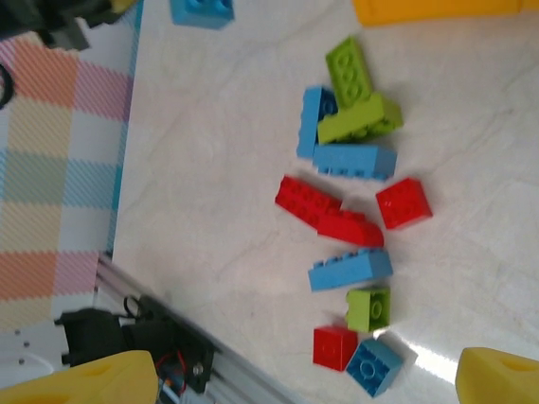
<question>If you packed items into a bag while scanning the picture left to right, would the red lego located at (403,202) go in after the red studded plastic brick located at (304,201)?</question>
<answer>Yes</answer>
<question>Suppose a detector swapped the horizontal pixel positions of the red studded plastic brick located at (304,201) and the red lego located at (403,202), with x growing rightward. Would the x-value it gives the red studded plastic brick located at (304,201) be too small or too large?</question>
<answer>Too large</answer>
<question>Sliding the blue brick located at (363,265) straight sideways out of the frame, which way is the longer trip, left or right?</question>
<answer>Left</answer>
<question>Compared with panning left, does panning the camera right carry less or more chance of the blue brick located at (363,265) blocking the middle of the view?</question>
<answer>More</answer>
<question>After turning the picture upside down, would the red lego located at (403,202) end up nearer the bottom edge than the blue brick located at (363,265)?</question>
<answer>Yes</answer>
<question>If the photo were a map with north at the top, would the blue brick located at (363,265) be north of the red lego located at (403,202)?</question>
<answer>No</answer>
